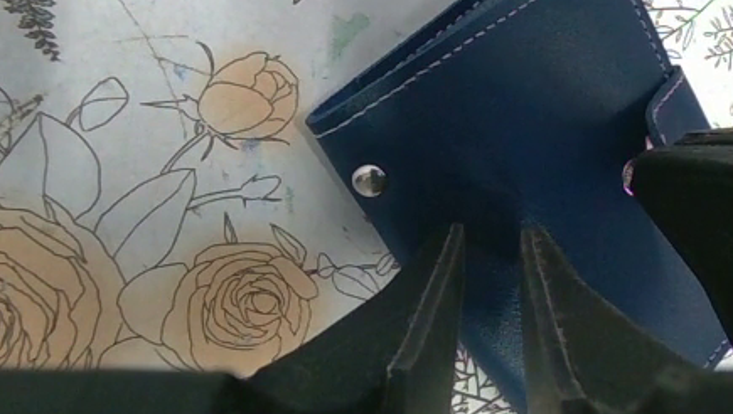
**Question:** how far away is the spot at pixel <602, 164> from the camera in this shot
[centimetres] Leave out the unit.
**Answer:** 15.6

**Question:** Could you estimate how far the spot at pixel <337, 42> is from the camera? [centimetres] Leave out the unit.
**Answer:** 14.8

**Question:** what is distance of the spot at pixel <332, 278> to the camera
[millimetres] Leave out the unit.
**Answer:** 150

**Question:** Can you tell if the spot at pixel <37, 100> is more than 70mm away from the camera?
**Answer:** yep

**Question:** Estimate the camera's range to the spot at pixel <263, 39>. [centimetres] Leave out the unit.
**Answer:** 14.2

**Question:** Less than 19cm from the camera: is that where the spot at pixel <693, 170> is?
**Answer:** yep

